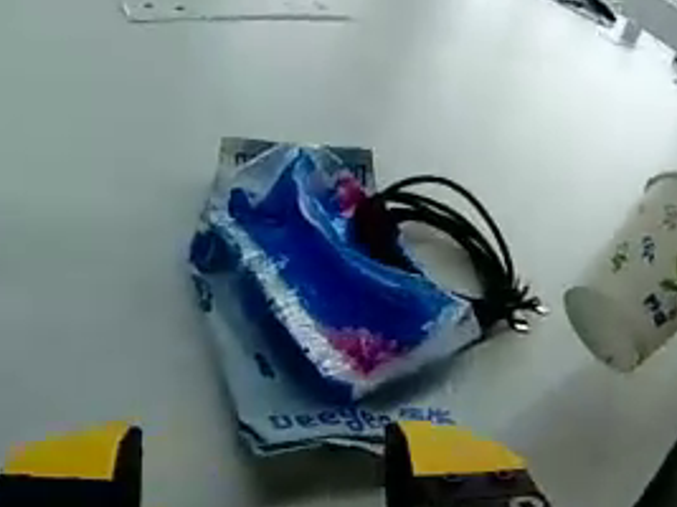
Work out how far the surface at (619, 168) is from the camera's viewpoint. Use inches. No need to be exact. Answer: 22 inches
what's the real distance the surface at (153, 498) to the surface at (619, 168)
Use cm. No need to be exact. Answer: 57 centimetres
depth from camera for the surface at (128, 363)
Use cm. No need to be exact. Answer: 23 centimetres
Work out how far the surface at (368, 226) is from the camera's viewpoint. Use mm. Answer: 310 millimetres
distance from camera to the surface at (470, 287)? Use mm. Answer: 332 millimetres
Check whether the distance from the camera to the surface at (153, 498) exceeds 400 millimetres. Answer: Nope
